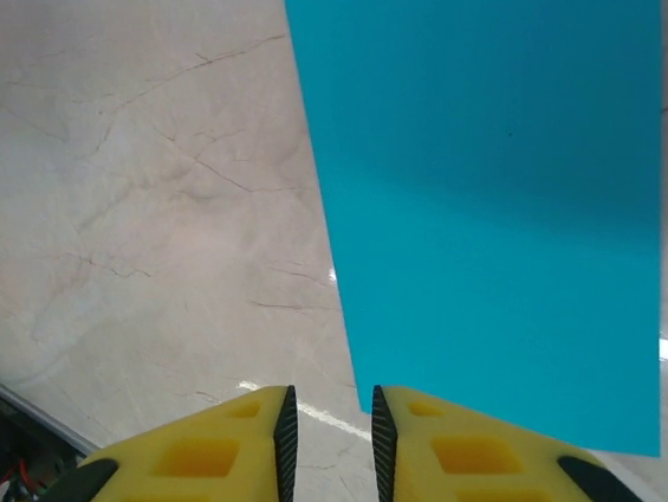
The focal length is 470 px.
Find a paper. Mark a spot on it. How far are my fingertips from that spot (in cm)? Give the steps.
Where the fingertips would meet: pixel (334, 409), depth ~ 9.3 cm
Paper: pixel (498, 185), depth ~ 13.2 cm
Forward = object depth - fingertip depth = 13.2 - 9.3 = 3.9 cm
Right of the fingertips ~ 4.8 cm
Down from the fingertips ~ -4.9 cm
Distance = sqrt(forward**2 + right**2 + down**2) = sqrt(3.9**2 + 4.8**2 + (-4.9)**2) = 7.9 cm
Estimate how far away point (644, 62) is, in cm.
10.7
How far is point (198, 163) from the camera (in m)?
0.195
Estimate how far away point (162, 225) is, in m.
0.219
